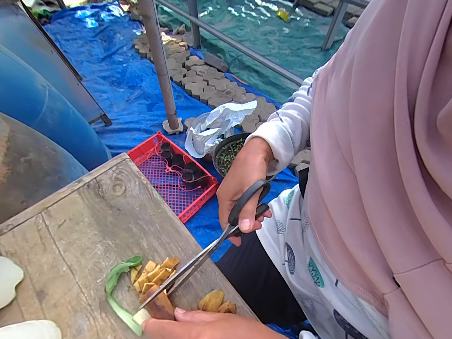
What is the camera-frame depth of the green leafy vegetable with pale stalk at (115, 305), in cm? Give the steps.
Edge pixels: (137, 255), (137, 335)
Actual span across the line of sight ≈ 9.8 cm
Span in pixels = 335 - 255 = 80 px
Focal length ≈ 200 px
Distance = focal length × actual span / span in pixels = 200 × 9.8 / 80 = 24.5 cm
